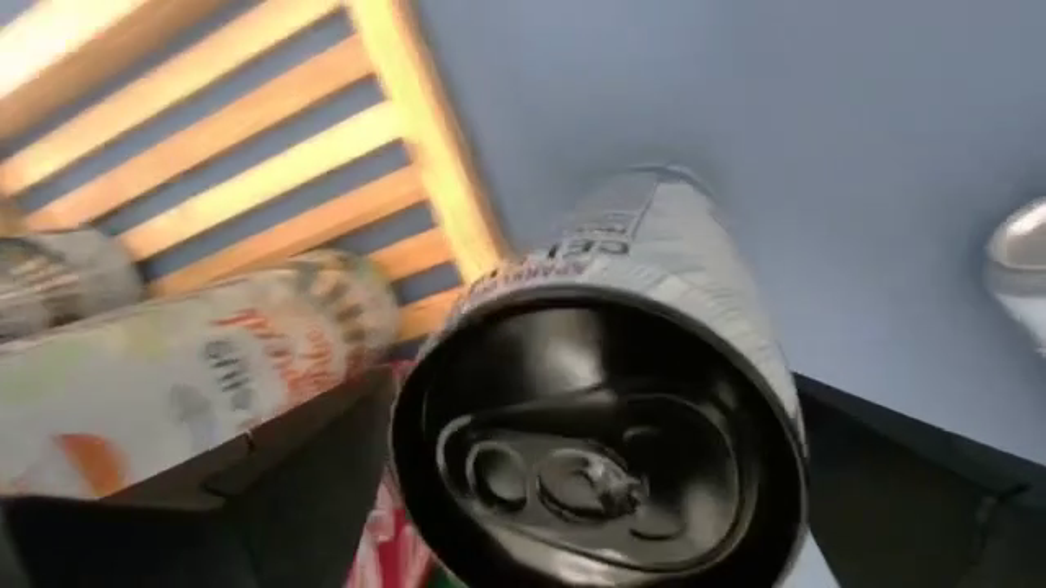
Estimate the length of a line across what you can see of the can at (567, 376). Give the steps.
Actual span ~ 5.3 cm
Endpoints: (409, 376), (790, 378)
Apparent span = sqrt((790 - 409)**2 + (378 - 376)**2) = 381 px
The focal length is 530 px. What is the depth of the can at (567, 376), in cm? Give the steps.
Distance = focal length * actual span / apparent span = 530 * 5.3 / 381 = 7.4 cm
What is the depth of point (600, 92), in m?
0.19
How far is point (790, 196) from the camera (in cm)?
18.5
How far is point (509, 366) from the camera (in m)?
0.07
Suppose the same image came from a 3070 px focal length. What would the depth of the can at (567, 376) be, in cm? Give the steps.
Distance = focal length * actual span / apparent span = 3070 * 5.3 / 381 = 42.7 cm
